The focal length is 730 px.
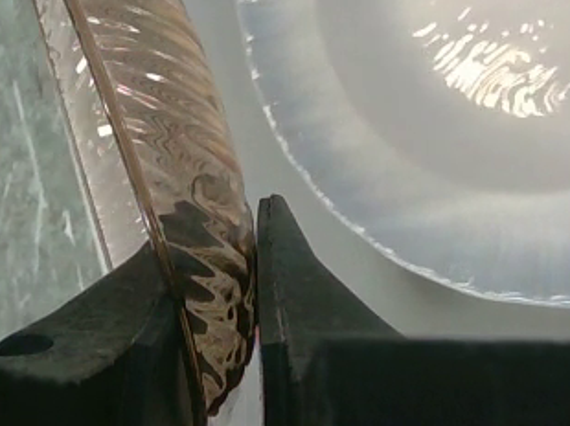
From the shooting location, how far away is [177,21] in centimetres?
12.1

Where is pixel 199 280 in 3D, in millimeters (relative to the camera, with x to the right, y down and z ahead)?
(-13, 10, 112)

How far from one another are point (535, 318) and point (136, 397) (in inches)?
9.72

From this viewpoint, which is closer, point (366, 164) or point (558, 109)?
point (558, 109)

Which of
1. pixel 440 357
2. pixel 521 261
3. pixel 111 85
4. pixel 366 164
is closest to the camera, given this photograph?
pixel 440 357

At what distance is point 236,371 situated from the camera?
0.116m

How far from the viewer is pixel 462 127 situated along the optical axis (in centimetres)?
20.2

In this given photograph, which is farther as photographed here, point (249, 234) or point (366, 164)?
point (366, 164)

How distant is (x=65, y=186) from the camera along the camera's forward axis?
0.519 meters

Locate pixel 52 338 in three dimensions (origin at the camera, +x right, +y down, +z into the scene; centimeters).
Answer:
(-2.4, 1.3, 7.7)

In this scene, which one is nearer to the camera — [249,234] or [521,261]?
[249,234]

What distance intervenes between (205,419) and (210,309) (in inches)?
0.68

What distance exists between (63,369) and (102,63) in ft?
0.210

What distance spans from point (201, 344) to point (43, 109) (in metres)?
0.451

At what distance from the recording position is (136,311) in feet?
0.287

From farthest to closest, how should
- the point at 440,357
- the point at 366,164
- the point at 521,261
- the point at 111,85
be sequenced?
the point at 366,164
the point at 521,261
the point at 111,85
the point at 440,357

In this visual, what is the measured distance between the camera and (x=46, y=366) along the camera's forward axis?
6.5cm

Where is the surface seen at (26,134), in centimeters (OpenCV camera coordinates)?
(-19.9, -6.0, 54.5)

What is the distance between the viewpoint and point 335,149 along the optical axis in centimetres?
21.5

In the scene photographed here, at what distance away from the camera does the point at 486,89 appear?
20.0 centimetres

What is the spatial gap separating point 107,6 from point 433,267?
11.2 centimetres

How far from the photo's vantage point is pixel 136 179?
11.2 centimetres

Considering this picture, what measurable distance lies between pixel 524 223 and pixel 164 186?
10.7 centimetres
